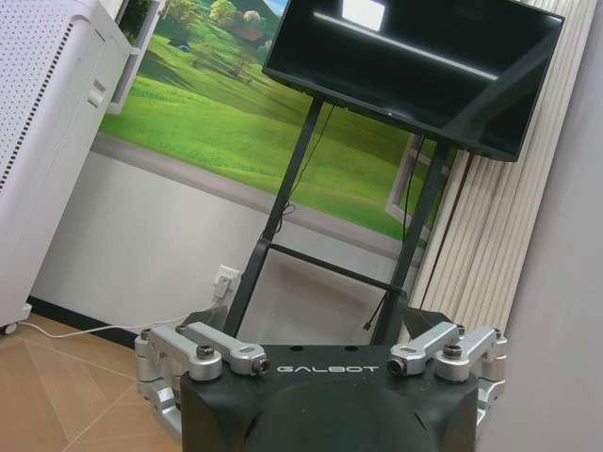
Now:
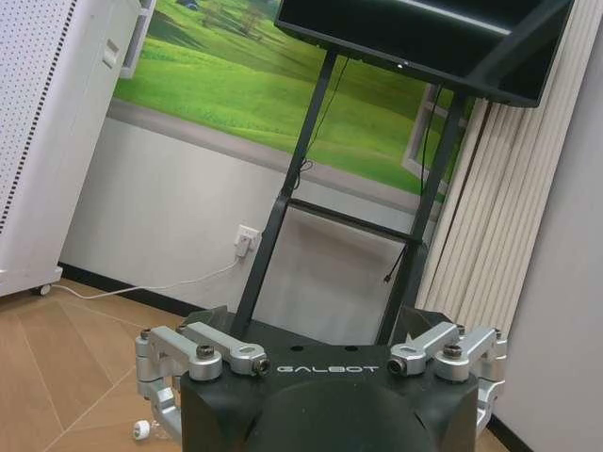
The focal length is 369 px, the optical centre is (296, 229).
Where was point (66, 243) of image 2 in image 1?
[38, 277]
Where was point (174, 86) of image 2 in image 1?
[162, 123]
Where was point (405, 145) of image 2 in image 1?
[389, 191]
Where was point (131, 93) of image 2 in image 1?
[117, 129]
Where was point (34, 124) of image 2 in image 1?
[10, 163]
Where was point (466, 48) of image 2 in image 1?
[448, 102]
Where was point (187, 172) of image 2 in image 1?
[170, 209]
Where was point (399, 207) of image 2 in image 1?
[381, 252]
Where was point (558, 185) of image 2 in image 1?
[537, 236]
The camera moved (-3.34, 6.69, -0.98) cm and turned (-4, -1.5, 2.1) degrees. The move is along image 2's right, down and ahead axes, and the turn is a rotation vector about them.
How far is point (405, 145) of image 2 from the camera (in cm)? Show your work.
In image 1: (389, 191)
Lens distortion: small
With the camera's turn undone = (389, 191) rotated by (4, 1.5, -2.1) degrees = (398, 161)
Shift in y = 161 - 145 = 16 px
Pixels from centre = 161 - 229 = -68 px
Depth = (focal length * move down - pixels from centre * move ahead) / shift = (369 * 6.69 - (-68) * (-0.98)) / 16 = (2468.61 - 66.64) / 16 = 2401.97 / 16 = 150.1 cm
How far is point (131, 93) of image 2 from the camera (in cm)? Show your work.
In image 1: (117, 129)
Lens distortion: small
With the camera's turn undone = (117, 129) rotated by (4, 1.5, -2.1) degrees = (121, 109)
Shift in y = 109 - 93 = 16 px
Pixels from centre = 109 - 229 = -120 px
Depth = (focal length * move down - pixels from centre * move ahead) / shift = (369 * 6.69 - (-120) * (-0.98)) / 16 = (2468.61 - 117.6) / 16 = 2351.01 / 16 = 146.9 cm
